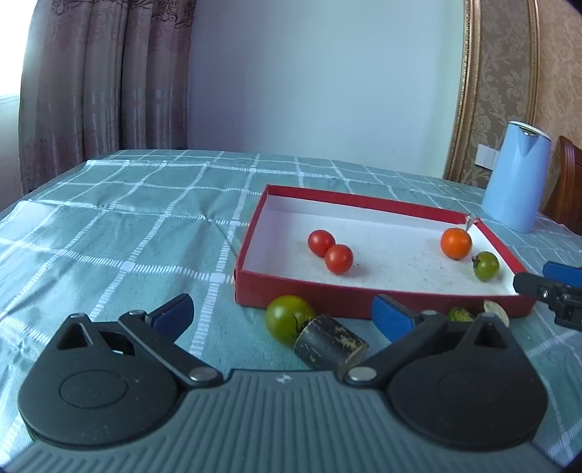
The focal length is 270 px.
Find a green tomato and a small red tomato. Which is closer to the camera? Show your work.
Green tomato: pixel (287, 314), depth ≈ 16.2 cm
Small red tomato: pixel (320, 240), depth ≈ 25.8 cm
Depths: 16.2 < 25.8
Closer to the camera: green tomato
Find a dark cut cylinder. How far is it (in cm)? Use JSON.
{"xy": [326, 345], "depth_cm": 14.1}
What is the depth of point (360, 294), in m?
0.183
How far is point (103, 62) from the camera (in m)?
0.589
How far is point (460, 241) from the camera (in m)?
0.278
